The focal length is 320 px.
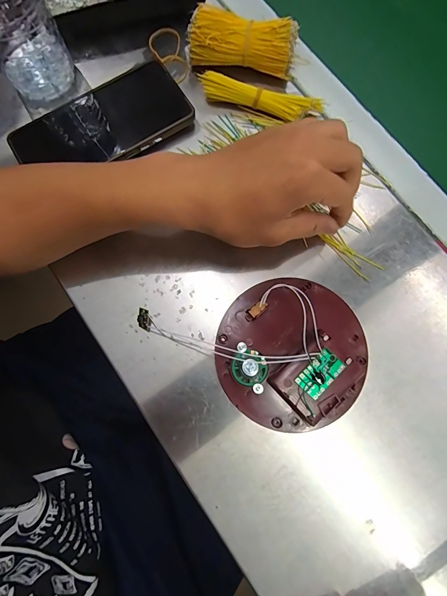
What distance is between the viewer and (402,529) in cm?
24.1

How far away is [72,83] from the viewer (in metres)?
0.324

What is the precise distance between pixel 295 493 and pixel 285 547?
38 mm

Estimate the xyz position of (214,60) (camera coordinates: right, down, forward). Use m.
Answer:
(-0.009, -0.232, 0.315)

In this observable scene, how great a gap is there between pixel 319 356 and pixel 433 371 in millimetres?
105

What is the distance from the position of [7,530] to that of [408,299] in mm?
361

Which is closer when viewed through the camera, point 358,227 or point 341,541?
point 341,541

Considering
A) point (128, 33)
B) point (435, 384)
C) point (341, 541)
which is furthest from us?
point (128, 33)

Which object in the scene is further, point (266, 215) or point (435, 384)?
point (435, 384)

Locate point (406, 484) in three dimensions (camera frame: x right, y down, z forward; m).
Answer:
(0.141, 0.143, 0.248)

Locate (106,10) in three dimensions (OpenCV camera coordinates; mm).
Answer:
(-115, -282, 317)

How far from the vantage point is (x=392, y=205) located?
0.987ft

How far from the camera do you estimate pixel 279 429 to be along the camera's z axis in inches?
9.89

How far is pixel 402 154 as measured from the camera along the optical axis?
312 millimetres

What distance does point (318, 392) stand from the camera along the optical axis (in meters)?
0.239

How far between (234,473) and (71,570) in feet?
0.512

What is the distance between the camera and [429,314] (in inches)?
10.89

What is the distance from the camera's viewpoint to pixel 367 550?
0.237 meters

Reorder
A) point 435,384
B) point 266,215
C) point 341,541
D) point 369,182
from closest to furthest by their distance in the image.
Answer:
point 266,215 → point 341,541 → point 435,384 → point 369,182

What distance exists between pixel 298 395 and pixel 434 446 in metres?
0.118

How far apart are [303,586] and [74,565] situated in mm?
180

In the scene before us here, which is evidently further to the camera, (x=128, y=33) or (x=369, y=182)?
(x=128, y=33)

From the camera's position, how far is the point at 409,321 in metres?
0.276
